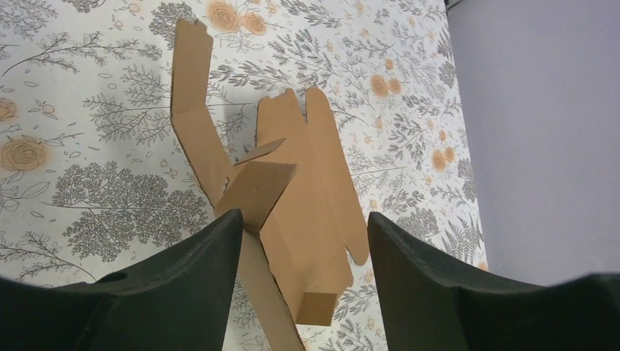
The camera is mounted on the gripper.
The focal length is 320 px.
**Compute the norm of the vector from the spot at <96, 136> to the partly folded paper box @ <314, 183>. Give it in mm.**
241 mm

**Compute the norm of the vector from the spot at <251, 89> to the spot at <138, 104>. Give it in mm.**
128 mm

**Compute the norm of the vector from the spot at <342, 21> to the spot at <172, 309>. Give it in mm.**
509 mm

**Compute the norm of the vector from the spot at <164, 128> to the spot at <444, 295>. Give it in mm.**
321 mm

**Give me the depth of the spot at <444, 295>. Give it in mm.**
67 mm

